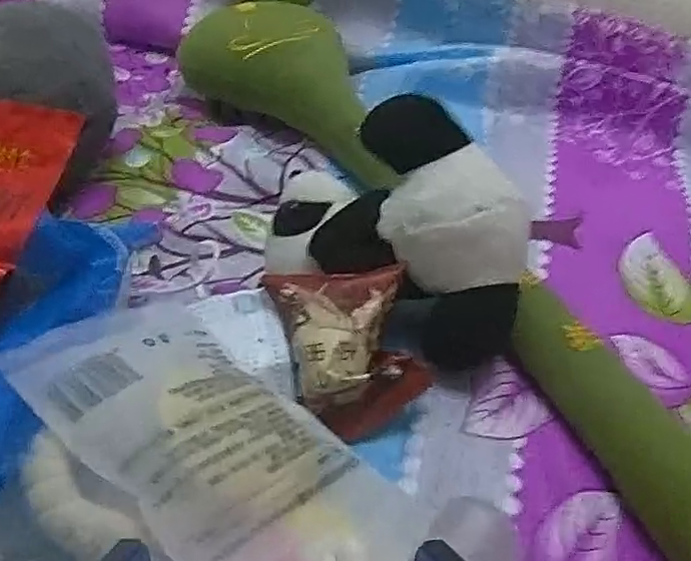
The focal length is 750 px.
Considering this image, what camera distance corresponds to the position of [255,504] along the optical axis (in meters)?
0.192

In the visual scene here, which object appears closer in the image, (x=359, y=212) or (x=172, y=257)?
(x=359, y=212)

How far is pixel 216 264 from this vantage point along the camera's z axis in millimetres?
329

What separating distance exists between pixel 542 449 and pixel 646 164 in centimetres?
21.5

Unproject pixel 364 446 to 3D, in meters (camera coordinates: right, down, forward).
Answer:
(0.007, 0.058, 0.258)

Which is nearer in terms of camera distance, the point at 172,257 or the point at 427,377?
the point at 427,377

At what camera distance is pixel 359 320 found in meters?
0.256

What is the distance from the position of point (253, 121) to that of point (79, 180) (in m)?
0.117

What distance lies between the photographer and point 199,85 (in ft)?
1.418

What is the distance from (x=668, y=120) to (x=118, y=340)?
350 mm

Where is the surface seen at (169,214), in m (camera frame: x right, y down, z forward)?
(-0.082, -0.032, 0.345)

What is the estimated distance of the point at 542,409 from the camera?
26.8 cm

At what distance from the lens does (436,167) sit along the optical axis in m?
0.267

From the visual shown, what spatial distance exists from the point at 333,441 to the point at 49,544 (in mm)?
92

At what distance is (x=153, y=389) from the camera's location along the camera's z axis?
20.7 cm

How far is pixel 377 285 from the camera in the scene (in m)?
0.262

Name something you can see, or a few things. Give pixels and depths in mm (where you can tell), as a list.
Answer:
- clear plastic bag (228,450)
- panda plush (399,229): 269 mm

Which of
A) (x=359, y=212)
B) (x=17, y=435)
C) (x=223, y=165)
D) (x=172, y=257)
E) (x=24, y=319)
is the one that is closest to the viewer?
(x=17, y=435)
